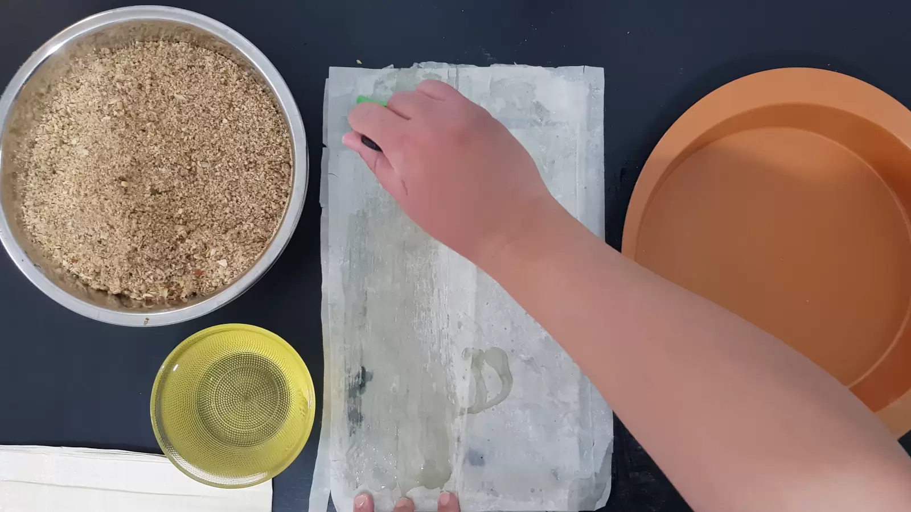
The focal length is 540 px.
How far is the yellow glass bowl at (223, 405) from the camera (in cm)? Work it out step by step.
Edge pixels: (150, 405), (315, 405)
Real size: about 16.7 cm
Size in the image = 315 - 150 = 165 px
Depth = focal length * real size / size in the image = 540 * 16.7 / 165 = 54.7 cm
